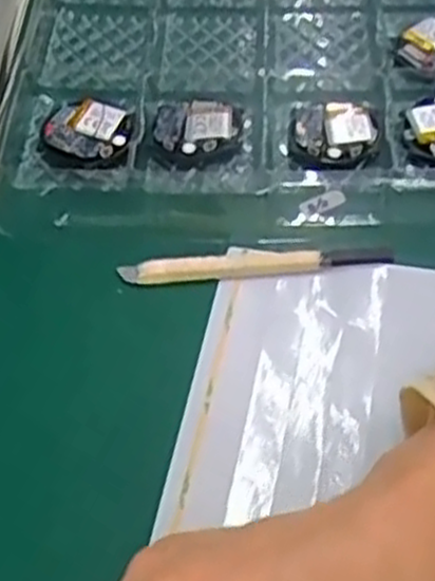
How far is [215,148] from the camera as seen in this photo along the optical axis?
39.1 cm

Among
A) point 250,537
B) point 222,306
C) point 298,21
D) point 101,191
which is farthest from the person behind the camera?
point 298,21

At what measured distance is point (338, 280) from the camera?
1.162ft

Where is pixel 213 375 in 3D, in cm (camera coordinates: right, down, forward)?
(-0.1, 3.3, 33.2)

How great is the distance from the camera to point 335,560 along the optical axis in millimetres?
205

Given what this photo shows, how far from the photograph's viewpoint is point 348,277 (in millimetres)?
353

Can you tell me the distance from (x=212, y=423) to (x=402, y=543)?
4.61 inches

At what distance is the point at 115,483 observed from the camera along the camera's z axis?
1.137ft

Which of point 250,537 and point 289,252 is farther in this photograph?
point 289,252

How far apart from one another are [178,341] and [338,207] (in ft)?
0.29

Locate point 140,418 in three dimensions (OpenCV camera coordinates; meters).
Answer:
(-0.031, 0.053, 0.351)

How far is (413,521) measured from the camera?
0.22 meters

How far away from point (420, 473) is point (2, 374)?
18.4 centimetres

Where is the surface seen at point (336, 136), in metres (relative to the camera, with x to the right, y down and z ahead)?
(0.055, -0.071, 0.391)

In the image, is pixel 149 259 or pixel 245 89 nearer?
pixel 149 259

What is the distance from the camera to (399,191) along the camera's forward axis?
1.201 feet

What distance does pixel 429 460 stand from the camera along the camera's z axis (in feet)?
0.75

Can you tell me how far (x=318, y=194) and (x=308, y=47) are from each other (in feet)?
0.37

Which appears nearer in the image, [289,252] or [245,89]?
[289,252]

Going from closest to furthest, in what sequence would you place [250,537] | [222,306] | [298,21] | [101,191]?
[250,537] → [222,306] → [101,191] → [298,21]

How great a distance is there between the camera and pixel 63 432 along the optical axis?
0.35 metres

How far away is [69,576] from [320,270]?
6.19 inches
